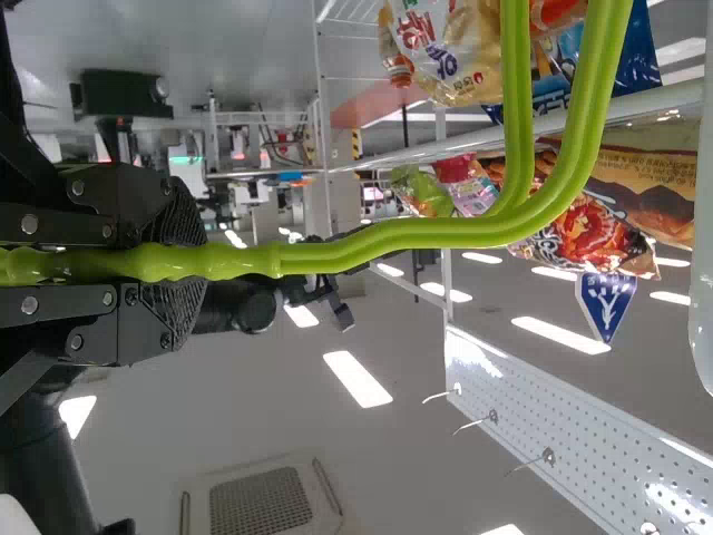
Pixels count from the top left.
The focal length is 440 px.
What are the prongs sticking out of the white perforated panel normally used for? Hanging items for display
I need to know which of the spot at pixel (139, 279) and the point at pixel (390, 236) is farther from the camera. The point at pixel (390, 236).
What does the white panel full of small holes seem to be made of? It seems to be made of painted metal.
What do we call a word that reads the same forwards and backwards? A word that reads the same in both directions is called a palindrome.
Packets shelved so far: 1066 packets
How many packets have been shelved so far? So far, 1066 packets have been shelved.
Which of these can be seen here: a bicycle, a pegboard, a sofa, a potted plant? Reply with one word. Pegboard
